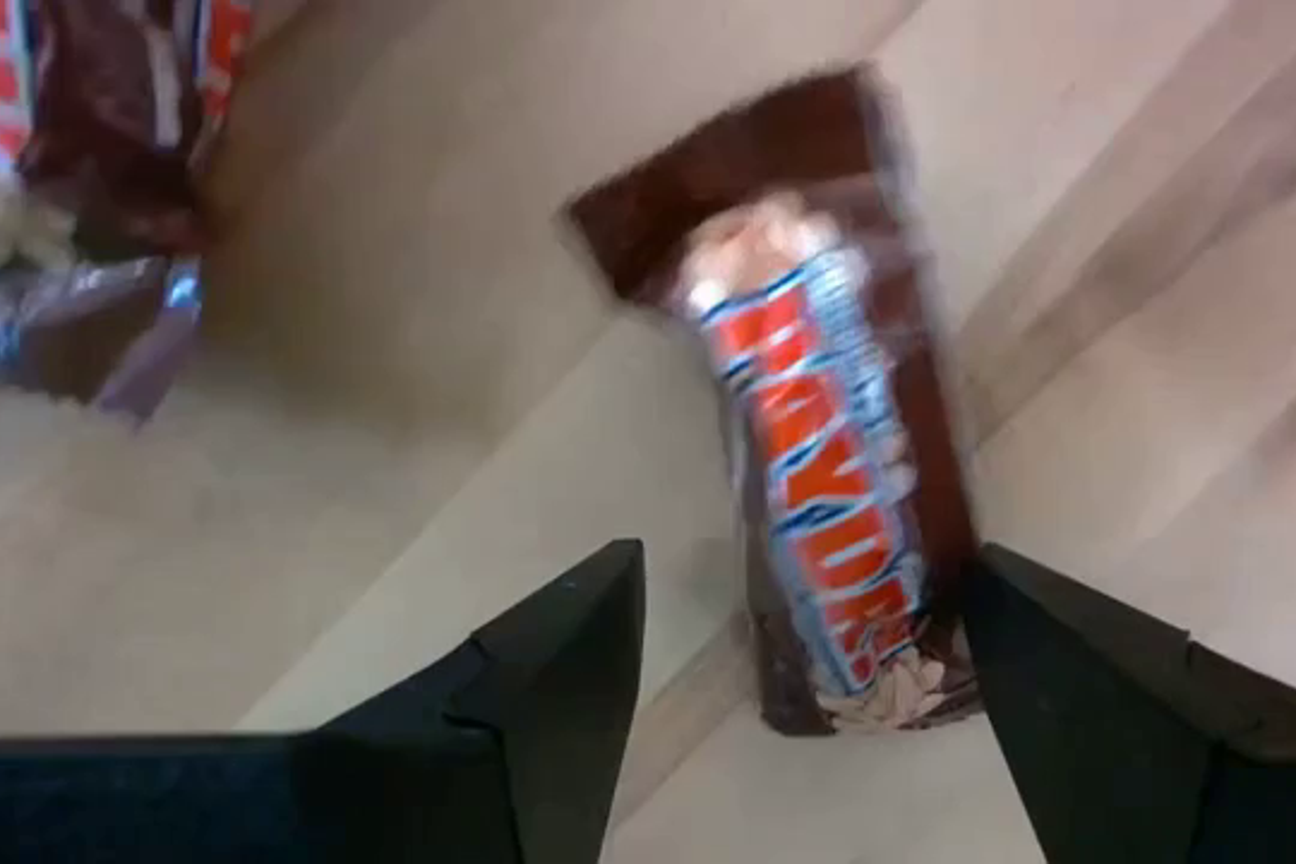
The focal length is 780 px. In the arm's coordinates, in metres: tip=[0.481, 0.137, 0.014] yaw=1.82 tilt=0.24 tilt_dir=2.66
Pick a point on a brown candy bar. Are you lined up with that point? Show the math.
Brown candy bar: at (817, 394)
Spot straight below the gripper: (808, 574)
Error right in the picture: about -0.004 m
Error up in the picture: about 0.027 m
Picture right, in the arm's axes = (cos(yaw), sin(yaw)) = (cos(1.82), sin(1.82)) = (-0.247, 0.969)
Picture up, in the arm's axes = (-sin(yaw), cos(yaw)) = (-0.969, -0.247)
Move = error right * picture right + error up * picture up = -0.004 * (-0.247, 0.969) + 0.027 * (-0.969, -0.247) = (-0.025, -0.011) m
New position = tip + move = (0.481, 0.137) + (-0.025, -0.011) = (0.456, 0.126) m
Distance to move = sqrt((-0.025)^2 + (-0.011)^2) = 0.027 m
Lined up (within 0.02 m)? 0.027 >= 0.02, so no
